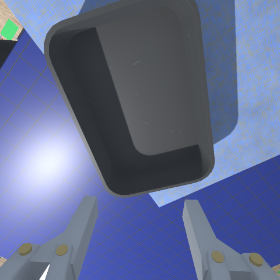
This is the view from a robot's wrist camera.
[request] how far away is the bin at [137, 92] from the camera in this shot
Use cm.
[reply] 26.7 centimeters
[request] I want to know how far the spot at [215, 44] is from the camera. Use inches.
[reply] 9.7 inches
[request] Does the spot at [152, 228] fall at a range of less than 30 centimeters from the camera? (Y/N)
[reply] N
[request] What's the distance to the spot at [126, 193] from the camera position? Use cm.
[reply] 28.2 centimeters
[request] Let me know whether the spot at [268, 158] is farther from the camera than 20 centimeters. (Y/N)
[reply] Y
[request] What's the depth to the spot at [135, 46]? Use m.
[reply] 0.241 meters
